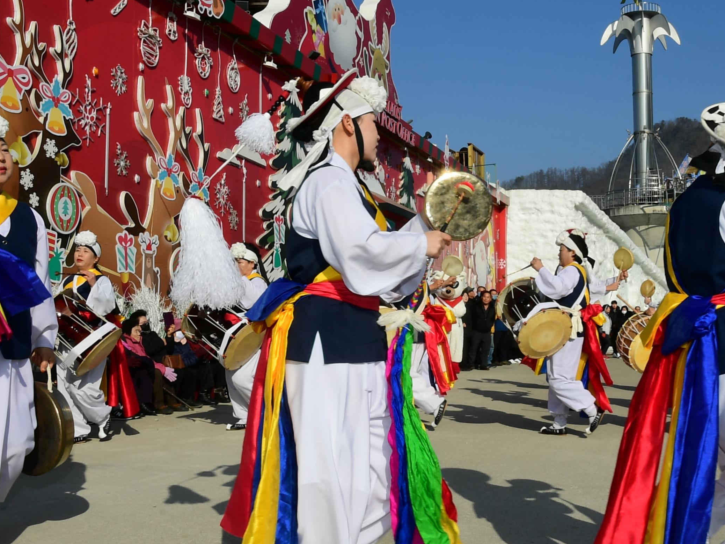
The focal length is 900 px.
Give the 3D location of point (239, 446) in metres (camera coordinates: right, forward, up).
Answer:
(-0.97, 7.37, -1.40)

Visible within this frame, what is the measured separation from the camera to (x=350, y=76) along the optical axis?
11.8 ft

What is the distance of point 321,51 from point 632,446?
1172 cm

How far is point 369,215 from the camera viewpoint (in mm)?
3271

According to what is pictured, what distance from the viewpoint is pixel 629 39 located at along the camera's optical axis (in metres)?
43.6

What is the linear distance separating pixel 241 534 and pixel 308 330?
836mm

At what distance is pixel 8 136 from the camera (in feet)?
26.0

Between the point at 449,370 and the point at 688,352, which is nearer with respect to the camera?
the point at 688,352

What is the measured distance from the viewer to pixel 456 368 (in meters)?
14.8

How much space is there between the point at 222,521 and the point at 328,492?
0.55 meters

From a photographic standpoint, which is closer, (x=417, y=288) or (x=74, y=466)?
(x=417, y=288)

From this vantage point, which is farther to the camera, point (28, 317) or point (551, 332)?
point (551, 332)

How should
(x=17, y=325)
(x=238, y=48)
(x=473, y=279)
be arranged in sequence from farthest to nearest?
(x=473, y=279), (x=238, y=48), (x=17, y=325)

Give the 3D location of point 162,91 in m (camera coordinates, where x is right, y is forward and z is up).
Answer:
(-2.18, 10.20, 1.99)

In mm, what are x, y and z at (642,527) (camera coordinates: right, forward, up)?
(1048, 3285, -957)

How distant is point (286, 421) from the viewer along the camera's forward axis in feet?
11.0

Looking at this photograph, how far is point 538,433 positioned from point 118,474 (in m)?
3.87

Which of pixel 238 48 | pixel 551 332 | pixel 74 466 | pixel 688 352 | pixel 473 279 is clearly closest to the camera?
pixel 688 352

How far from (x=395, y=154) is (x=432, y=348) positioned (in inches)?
381

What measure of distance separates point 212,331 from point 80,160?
2.14m

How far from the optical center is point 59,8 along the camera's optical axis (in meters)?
8.69

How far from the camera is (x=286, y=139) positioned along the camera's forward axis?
156 inches

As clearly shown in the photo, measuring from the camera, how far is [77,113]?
889cm
